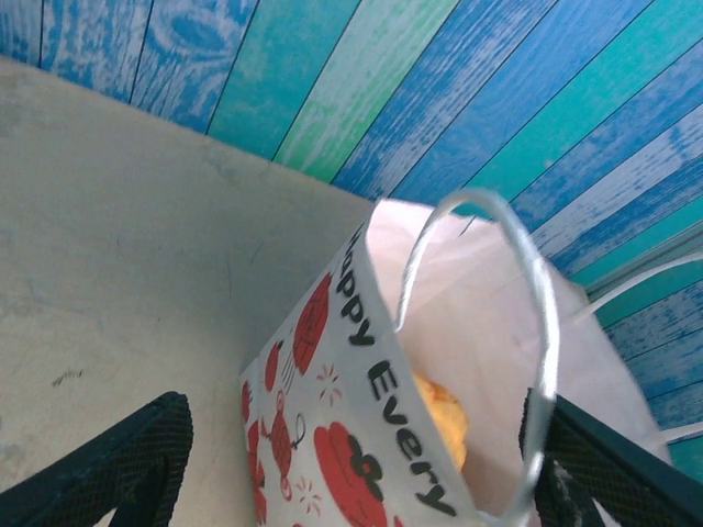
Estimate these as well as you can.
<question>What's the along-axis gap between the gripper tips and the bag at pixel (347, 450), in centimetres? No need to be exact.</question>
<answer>I'd say 7 cm.</answer>
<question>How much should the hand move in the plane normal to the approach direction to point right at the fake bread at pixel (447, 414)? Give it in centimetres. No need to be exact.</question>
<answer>Shift 5 cm right and 12 cm down.</answer>
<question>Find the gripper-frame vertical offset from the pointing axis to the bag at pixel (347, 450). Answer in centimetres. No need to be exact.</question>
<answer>It's 10 cm down in the gripper's frame.</answer>
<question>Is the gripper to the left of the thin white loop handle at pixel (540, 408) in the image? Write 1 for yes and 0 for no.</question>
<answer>1</answer>
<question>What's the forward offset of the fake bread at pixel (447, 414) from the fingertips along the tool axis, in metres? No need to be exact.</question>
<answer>About 0.11 m, forward only.</answer>
